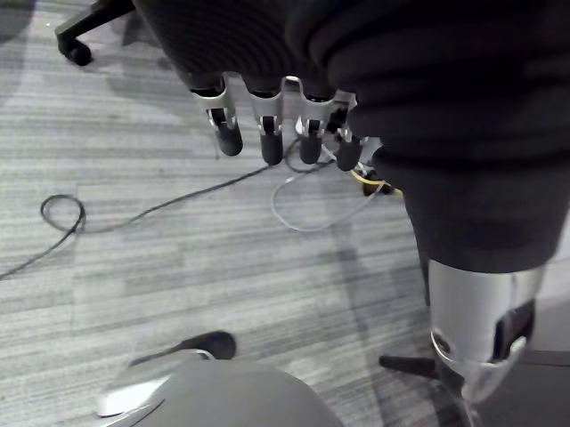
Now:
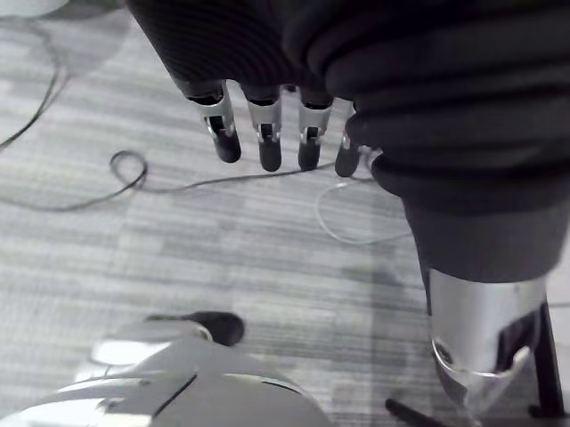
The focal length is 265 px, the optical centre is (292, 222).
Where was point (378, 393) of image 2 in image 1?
[370, 355]
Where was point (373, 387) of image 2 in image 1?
[365, 351]
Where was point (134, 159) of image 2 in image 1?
[67, 202]
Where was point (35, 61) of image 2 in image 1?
out of view
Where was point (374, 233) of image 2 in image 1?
[330, 216]
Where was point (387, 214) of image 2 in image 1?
[337, 197]
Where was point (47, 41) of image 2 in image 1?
out of view
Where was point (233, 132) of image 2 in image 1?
moved
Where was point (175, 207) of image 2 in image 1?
[128, 242]
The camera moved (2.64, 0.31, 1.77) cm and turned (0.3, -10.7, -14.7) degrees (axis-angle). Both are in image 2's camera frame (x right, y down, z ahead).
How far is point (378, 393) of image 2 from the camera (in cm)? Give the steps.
Match in image 1: (370, 355)
Lens distortion: small
Corrected for the turn = (370, 355) rotated by (-0.3, 10.7, 14.7) degrees = (387, 388)
Shift in x = 387 - 378 = 9 px, too small to triangulate
Estimated depth ~ 58.6 cm
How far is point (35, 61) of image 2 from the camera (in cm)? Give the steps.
Match in image 1: out of view, so can't triangulate
Estimated depth ~ 61.6 cm
